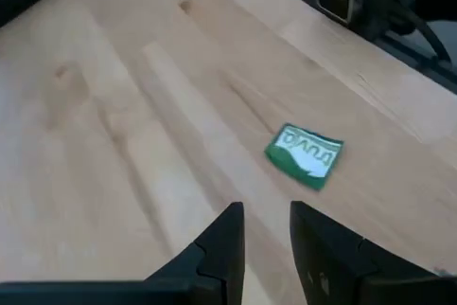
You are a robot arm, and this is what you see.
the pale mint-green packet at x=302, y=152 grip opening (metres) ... 0.049
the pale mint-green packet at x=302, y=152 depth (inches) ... 8.8
